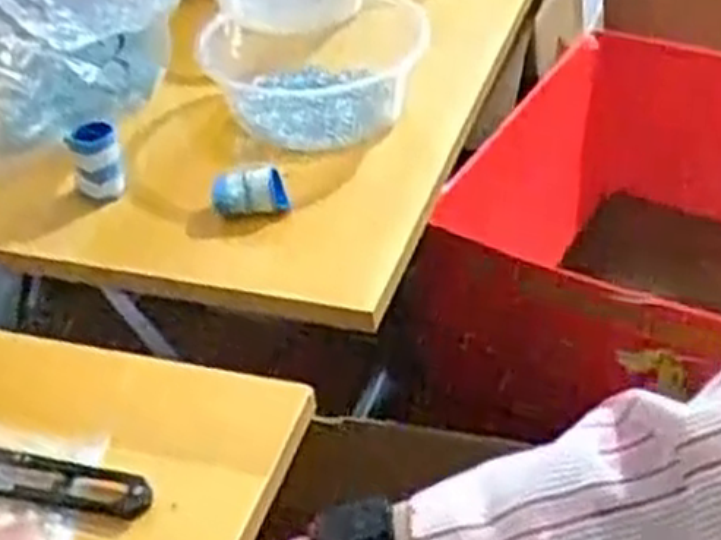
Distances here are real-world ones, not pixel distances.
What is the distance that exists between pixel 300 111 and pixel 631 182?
54.0 cm

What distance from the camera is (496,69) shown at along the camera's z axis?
983mm

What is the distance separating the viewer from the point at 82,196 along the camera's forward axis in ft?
2.11

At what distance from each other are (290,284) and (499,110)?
0.830 ft

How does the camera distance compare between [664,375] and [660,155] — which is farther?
[660,155]

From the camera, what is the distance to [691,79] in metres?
1.04

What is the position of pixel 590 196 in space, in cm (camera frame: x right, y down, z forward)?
(23.1, -7.4, 108.1)

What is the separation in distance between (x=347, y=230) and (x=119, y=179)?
393mm

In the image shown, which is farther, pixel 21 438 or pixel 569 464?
pixel 21 438

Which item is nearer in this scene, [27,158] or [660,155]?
[27,158]

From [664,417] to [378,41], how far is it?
1.767 feet

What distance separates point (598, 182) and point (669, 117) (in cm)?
9.5

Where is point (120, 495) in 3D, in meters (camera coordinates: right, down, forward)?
(-0.100, 0.093, 0.468)

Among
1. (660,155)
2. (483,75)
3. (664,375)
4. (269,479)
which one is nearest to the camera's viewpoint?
(269,479)

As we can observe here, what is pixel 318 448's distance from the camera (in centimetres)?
83.6

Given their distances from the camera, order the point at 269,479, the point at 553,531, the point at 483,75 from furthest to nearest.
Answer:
the point at 483,75 → the point at 269,479 → the point at 553,531

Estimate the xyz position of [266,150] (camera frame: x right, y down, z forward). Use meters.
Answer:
(-0.057, -0.074, 0.669)

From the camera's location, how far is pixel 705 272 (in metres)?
1.10

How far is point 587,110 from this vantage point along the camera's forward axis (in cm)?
105.7

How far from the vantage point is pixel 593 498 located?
313 millimetres

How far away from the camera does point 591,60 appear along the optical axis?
3.438 ft

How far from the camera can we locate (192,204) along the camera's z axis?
71.5cm

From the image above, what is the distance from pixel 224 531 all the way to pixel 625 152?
747 mm
